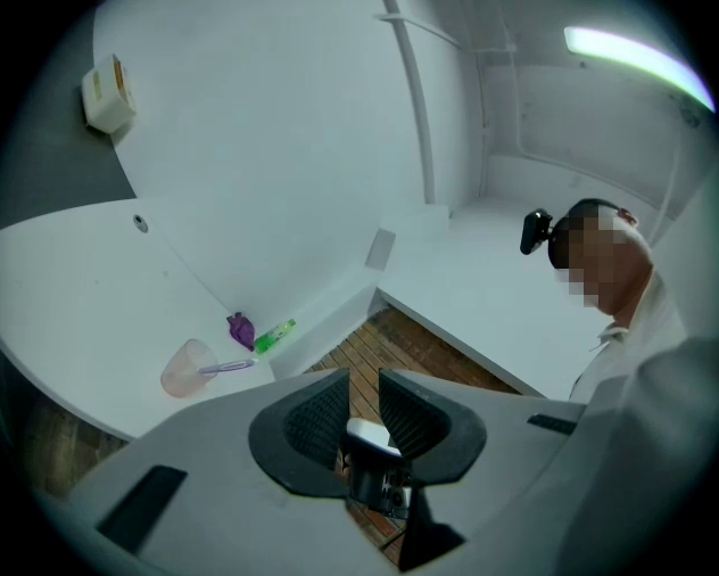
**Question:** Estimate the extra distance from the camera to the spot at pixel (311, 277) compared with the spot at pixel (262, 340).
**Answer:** 16 centimeters.

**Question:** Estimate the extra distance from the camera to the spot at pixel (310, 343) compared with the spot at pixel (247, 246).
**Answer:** 20 centimeters.

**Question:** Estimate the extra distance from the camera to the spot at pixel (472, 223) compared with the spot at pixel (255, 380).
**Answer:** 63 centimeters.

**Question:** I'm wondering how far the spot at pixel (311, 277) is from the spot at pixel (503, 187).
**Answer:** 190 centimeters.

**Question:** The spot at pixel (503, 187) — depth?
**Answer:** 121 centimeters.

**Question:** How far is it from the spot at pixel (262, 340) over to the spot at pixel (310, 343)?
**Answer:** 21 centimeters.

